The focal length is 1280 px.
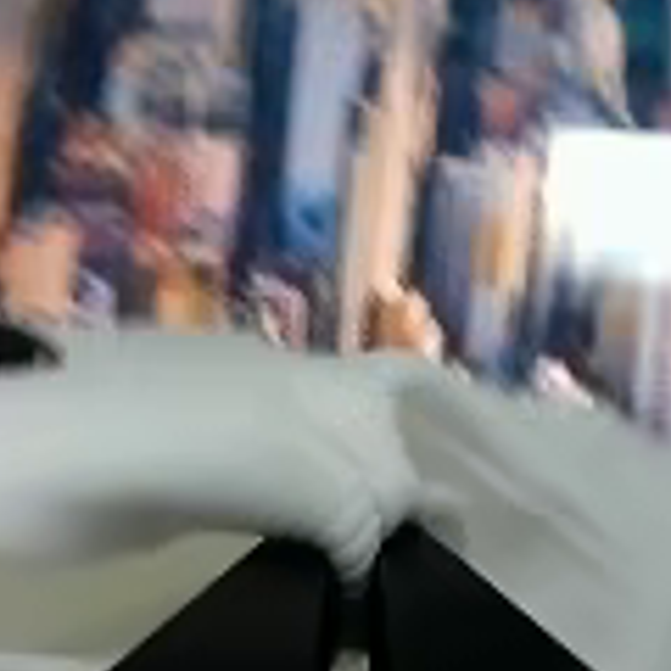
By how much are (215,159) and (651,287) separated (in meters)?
0.215

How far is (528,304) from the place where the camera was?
577 millimetres

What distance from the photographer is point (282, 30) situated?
2.100 feet

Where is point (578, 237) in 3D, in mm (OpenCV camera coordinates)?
(110, -44, 581)

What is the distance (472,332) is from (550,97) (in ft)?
0.386

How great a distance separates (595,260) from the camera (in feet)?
1.891

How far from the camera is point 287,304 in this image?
602 mm

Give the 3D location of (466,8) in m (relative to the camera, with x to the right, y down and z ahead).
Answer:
(0.063, -0.156, 0.622)

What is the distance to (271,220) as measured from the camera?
0.616 m

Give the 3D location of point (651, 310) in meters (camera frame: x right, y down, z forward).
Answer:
(0.139, -0.011, 0.564)

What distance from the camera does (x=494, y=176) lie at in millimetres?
597

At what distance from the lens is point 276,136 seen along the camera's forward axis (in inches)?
24.66

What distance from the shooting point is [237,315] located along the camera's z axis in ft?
1.988

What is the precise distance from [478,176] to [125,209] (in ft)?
0.568

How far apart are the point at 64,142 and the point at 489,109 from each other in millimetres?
213

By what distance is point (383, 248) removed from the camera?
0.599 m

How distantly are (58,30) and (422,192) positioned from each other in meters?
0.213

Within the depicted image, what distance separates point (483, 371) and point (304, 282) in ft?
0.314
